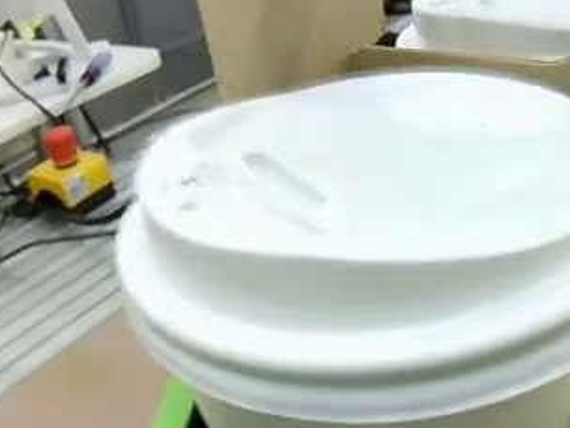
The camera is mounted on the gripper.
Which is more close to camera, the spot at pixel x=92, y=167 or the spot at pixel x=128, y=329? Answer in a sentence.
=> It looks like the spot at pixel x=128, y=329 is nearer.
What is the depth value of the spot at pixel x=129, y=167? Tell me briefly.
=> Roughly 904 millimeters from the viewpoint.
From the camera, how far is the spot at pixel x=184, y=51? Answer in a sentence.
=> It's about 3307 millimeters away.
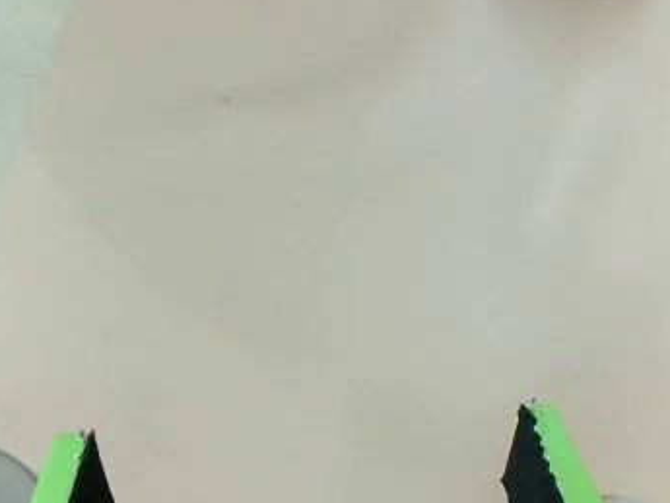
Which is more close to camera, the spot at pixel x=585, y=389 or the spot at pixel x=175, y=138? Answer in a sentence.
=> It looks like the spot at pixel x=585, y=389 is nearer.
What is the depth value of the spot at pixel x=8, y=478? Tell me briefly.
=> Roughly 1612 millimeters from the viewpoint.
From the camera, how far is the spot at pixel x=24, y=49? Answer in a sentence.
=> It's about 1624 millimeters away.
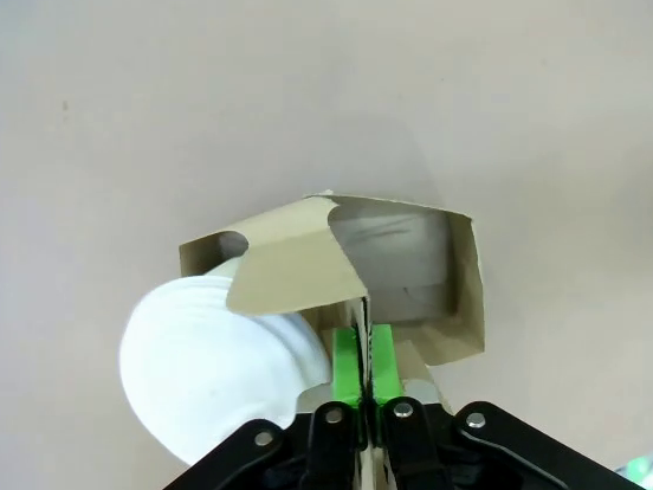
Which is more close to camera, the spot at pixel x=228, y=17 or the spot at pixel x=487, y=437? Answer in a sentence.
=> It looks like the spot at pixel x=487, y=437 is nearer.
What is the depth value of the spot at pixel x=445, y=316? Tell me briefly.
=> Roughly 325 millimeters from the viewpoint.
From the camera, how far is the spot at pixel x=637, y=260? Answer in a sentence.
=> It's about 310 millimeters away.
